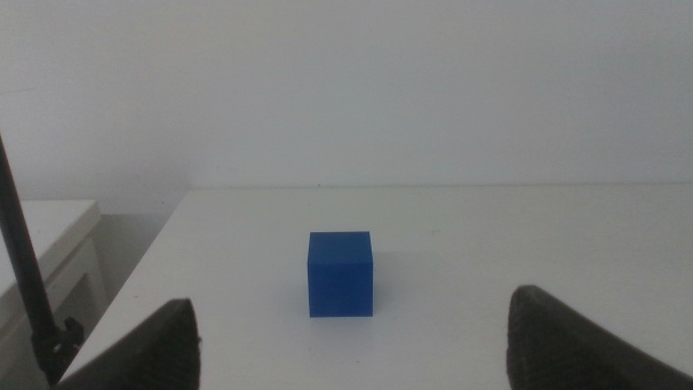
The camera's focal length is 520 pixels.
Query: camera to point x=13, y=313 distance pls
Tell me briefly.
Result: Somewhere near 45.9cm.
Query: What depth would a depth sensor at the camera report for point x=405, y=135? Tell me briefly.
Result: Point x=405, y=135 sits about 62.7cm away.
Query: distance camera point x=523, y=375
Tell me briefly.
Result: Close to 11.1cm.
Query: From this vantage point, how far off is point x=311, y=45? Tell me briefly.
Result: 58.1cm from the camera.
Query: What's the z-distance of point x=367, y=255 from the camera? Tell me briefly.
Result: 40.8cm.
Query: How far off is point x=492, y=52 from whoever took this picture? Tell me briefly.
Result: 58.5cm from the camera.
